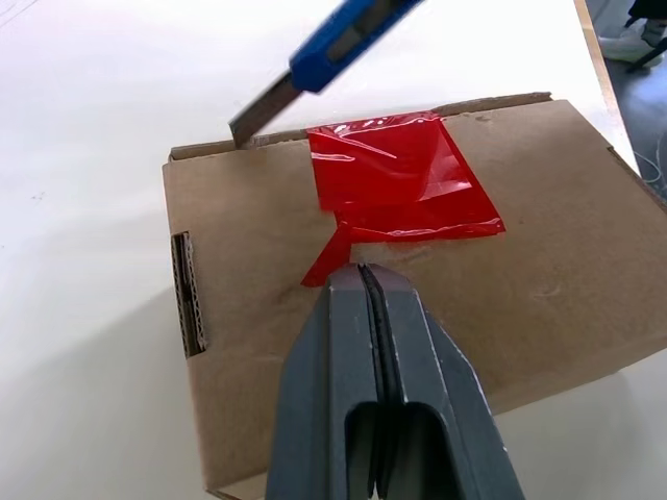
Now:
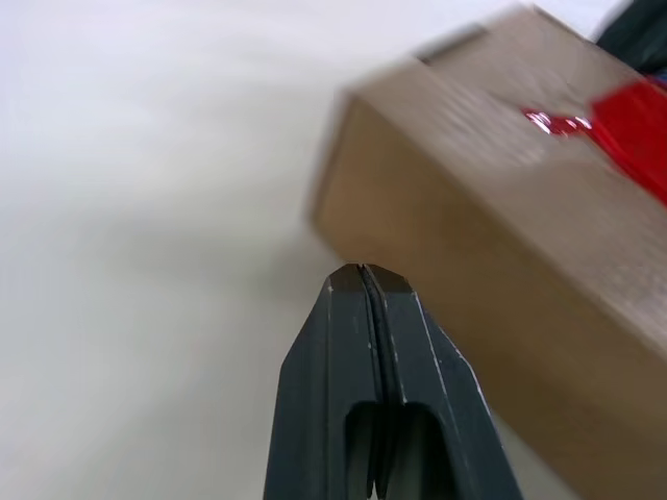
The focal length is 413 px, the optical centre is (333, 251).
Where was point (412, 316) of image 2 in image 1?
on the gripper
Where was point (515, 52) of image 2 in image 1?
[215, 239]
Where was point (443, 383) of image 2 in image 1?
on the gripper
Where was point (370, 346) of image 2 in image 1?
on the gripper
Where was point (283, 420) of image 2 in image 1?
on the gripper
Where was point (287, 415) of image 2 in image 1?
on the gripper
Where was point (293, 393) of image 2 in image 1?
on the gripper
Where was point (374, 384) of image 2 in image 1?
on the gripper
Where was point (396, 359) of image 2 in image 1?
on the gripper
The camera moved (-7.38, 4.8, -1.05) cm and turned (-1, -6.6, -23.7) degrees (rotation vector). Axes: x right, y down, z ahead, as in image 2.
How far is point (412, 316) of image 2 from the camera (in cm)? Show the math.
Same point in image 1: it moves with the camera, so can't triangulate
Estimated depth ≈ 6.8 cm
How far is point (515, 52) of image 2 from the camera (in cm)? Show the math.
Same point in image 1: (215, 239)
Lens distortion: small
Without the rotation = (215, 239) rotated by (1, 6.6, 23.7) degrees = (279, 197)
Parallax in x = 279 − 515 = -236 px
Pixels from centre = 279 − 333 = -54 px
Depth = (focal length × move right − pixels from centre × move ahead) ÷ parallax = (413 × (-7.38) − (-54) × (-1.05)) ÷ (-236) = (-3047.94 − 56.7) ÷ (-236) = -3104.64 ÷ (-236) = 13.2 cm
